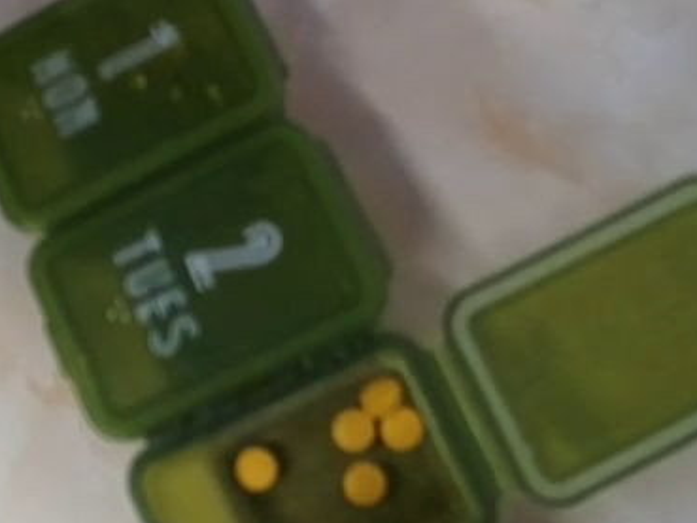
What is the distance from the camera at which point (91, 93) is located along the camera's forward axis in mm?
120

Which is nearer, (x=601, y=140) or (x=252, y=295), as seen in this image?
(x=252, y=295)

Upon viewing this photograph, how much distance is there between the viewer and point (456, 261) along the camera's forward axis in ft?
0.455

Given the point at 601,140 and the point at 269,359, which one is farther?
the point at 601,140

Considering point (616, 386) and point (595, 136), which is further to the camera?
point (595, 136)

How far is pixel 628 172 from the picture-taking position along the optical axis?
140mm

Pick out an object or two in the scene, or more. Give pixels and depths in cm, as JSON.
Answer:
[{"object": "green pill organizer", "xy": [186, 265], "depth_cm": 11.6}]

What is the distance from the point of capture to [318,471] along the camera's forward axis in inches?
4.46

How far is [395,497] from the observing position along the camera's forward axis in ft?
0.369

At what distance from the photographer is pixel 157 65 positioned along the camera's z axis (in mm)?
120

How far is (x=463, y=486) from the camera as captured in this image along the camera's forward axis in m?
0.113

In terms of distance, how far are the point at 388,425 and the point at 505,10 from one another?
6.9cm

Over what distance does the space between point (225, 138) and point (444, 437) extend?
0.148ft

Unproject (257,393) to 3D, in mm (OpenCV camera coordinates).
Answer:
(-11, 16, 115)

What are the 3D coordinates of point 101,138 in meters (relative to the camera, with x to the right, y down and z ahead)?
(-0.031, -0.016, 0.119)

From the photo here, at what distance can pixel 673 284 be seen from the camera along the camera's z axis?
11.7cm

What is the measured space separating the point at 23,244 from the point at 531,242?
76 millimetres
